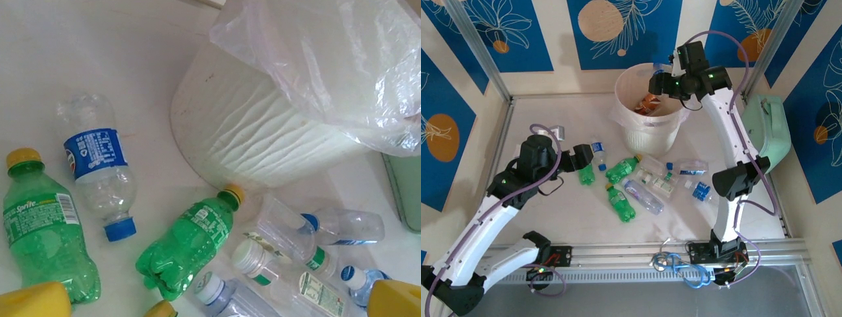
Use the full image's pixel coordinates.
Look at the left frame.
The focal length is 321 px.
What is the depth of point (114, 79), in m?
0.430
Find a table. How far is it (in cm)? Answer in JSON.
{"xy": [25, 56], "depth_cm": 37.9}
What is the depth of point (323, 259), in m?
0.438
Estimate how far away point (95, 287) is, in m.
0.273
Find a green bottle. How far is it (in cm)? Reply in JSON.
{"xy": [188, 244], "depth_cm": 33.1}
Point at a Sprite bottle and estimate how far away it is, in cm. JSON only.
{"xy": [45, 236], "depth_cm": 26.6}
